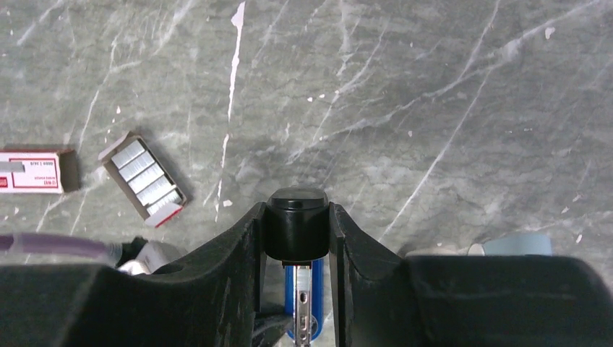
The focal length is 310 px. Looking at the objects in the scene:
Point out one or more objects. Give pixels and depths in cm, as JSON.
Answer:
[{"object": "red box", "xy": [31, 173], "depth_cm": 27.6}]

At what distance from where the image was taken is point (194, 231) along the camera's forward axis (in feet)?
0.98

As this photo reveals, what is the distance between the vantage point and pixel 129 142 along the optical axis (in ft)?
0.91

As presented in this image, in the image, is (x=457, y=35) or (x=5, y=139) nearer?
(x=457, y=35)

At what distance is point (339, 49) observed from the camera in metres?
0.27

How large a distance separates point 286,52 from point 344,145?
0.10 meters

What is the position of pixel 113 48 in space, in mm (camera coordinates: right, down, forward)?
(-175, -109, 273)

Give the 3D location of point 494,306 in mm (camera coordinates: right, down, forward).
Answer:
(18, 13, 30)

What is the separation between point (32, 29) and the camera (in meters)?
0.27

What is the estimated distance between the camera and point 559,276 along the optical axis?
34 mm

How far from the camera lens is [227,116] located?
280 mm

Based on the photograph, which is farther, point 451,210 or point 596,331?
point 451,210

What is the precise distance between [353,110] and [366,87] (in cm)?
2.4

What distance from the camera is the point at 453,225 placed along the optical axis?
0.954ft

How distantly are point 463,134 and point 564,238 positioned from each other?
0.14m

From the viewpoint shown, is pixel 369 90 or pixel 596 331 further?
pixel 369 90

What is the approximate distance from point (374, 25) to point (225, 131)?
158mm

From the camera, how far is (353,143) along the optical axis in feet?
0.92
